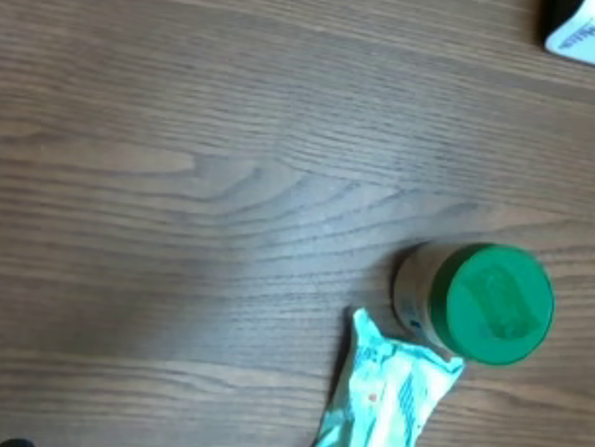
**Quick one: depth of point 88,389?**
It's 37.1 cm away.

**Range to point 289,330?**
Somewhere near 39.3 cm.

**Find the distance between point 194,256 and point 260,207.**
Around 4.9 cm, point to point.

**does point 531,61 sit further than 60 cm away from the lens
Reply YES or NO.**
NO

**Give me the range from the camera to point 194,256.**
Roughly 38.3 cm.

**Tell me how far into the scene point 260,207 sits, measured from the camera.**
Somewhere near 39.1 cm.

